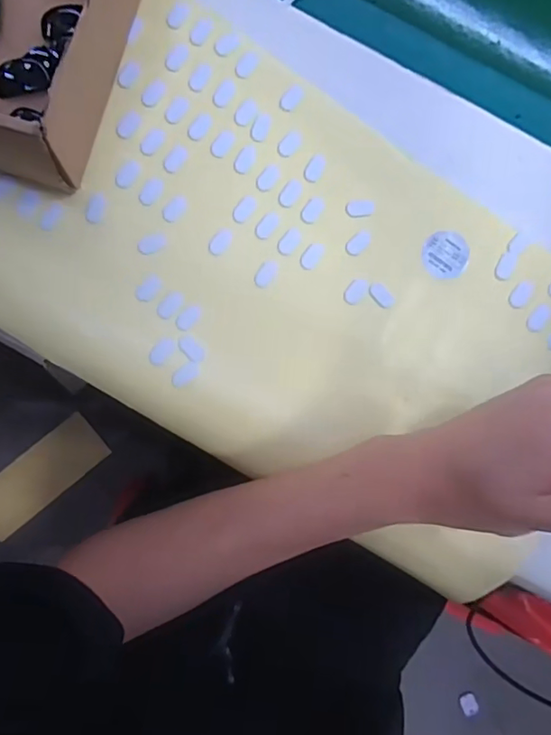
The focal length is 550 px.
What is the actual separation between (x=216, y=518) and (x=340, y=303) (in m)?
0.150

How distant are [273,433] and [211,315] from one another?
0.265ft

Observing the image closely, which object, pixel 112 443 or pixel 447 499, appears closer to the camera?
pixel 447 499

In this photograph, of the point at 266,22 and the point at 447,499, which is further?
the point at 266,22

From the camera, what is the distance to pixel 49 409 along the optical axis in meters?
1.026

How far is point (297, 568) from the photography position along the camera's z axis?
446 millimetres

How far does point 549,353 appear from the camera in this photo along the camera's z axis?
1.156 ft

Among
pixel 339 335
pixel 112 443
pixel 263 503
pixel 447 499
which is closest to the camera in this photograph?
pixel 447 499

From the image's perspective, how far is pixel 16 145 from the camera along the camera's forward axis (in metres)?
0.263

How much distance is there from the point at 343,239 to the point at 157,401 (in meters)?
0.153

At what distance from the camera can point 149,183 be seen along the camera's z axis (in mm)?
334

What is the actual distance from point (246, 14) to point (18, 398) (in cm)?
84.8

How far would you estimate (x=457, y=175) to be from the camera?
35.7 centimetres

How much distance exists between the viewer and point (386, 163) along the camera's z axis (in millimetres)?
352

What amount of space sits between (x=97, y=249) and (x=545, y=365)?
286 mm

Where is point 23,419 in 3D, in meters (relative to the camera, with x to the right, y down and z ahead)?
(-0.481, 0.099, 1.019)

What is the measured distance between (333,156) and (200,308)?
0.129 m

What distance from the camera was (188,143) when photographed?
13.34 inches

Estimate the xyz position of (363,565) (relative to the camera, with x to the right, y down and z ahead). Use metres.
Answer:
(0.074, 0.166, 0.459)

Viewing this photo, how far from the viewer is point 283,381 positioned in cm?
33.2

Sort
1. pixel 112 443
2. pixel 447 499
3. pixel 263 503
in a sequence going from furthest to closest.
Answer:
pixel 112 443 → pixel 263 503 → pixel 447 499

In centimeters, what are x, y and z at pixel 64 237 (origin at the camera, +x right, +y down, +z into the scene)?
(-12.6, -7.7, 32.1)

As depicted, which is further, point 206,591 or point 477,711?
point 477,711
